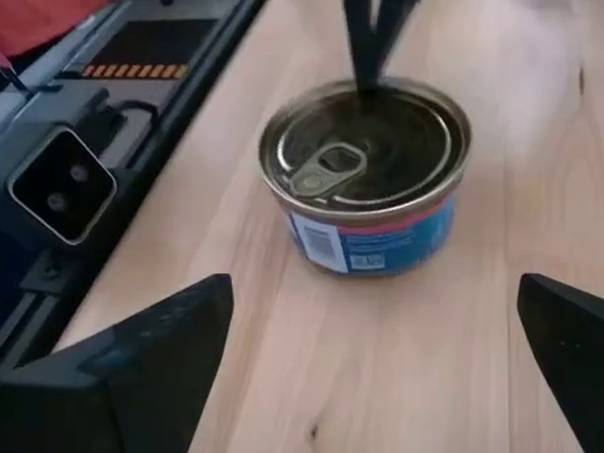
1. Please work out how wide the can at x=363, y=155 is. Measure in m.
0.074 metres
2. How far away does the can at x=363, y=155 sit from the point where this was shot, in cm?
16.6 centimetres
